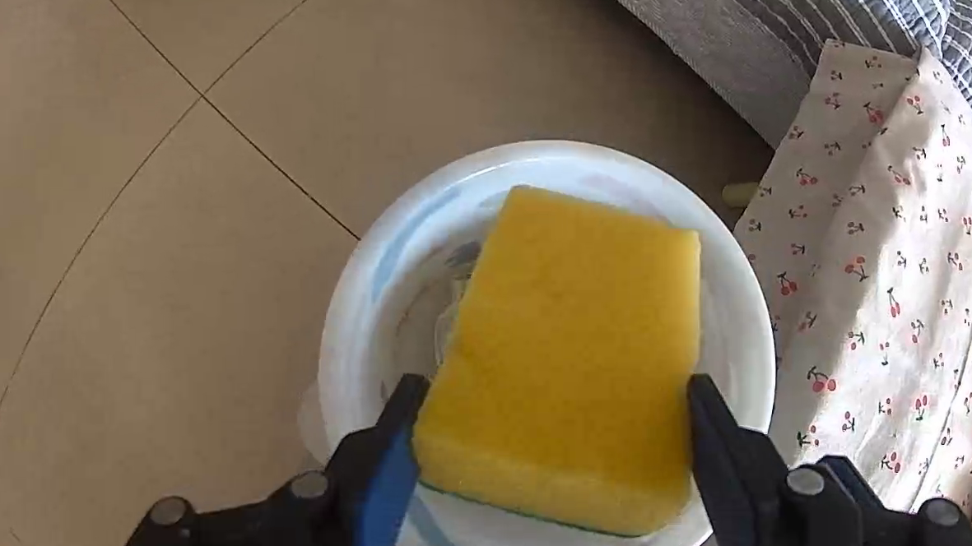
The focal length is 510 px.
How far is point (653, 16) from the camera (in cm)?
46.9
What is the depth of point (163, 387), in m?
0.374
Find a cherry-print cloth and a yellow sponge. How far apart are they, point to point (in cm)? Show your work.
Cherry-print cloth: pixel (889, 240), depth ≈ 24.5 cm
Yellow sponge: pixel (555, 403), depth ≈ 10.5 cm
Offset in the image plane ≈ 19.6 cm
Depth offset = 24.5 - 10.5 = 14.0 cm
Total distance = sqrt(offset in the image plane^2 + depth offset^2) = sqrt(19.6^2 + 14.0^2) = 24.1 cm
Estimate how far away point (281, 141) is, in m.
0.445
